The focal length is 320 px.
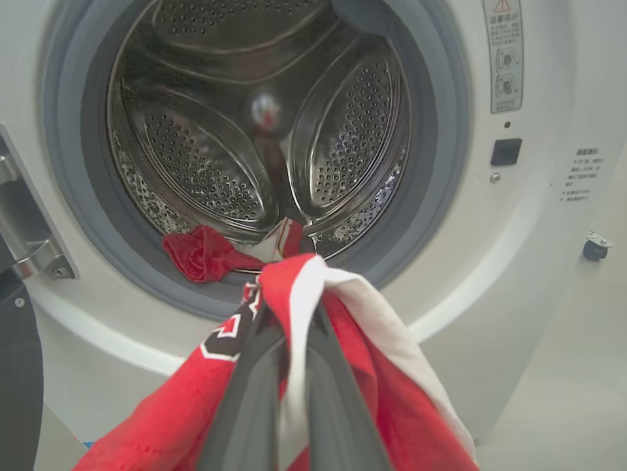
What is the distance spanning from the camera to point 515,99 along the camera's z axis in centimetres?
26.0

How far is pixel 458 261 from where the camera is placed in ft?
1.06

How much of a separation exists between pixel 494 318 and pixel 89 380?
48.4cm

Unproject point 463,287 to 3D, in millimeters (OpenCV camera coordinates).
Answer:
(152, 53, 335)

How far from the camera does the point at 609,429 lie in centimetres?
65.8

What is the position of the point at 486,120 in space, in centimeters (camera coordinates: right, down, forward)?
(13.7, -9.1, 26.7)

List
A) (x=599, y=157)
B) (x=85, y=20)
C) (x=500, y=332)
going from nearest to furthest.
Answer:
(x=85, y=20) < (x=599, y=157) < (x=500, y=332)

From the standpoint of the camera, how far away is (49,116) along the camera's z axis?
22.3cm

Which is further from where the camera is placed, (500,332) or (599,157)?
(500,332)

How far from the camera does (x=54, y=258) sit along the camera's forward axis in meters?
0.27

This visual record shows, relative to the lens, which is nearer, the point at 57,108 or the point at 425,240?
the point at 57,108

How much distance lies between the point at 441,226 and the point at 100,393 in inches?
17.66

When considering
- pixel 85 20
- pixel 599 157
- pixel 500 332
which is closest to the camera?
pixel 85 20

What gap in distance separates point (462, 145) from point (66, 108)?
31.1 cm

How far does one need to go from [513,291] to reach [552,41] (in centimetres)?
22.9

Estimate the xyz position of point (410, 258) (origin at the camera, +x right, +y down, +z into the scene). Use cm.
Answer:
(9.7, 2.4, 33.2)

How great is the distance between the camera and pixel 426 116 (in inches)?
10.32

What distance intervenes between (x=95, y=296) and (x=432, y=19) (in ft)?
1.25

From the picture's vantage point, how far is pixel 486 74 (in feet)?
0.82

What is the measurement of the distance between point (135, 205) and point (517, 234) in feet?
1.24

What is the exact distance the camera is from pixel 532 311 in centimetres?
36.8

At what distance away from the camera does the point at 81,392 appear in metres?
0.37
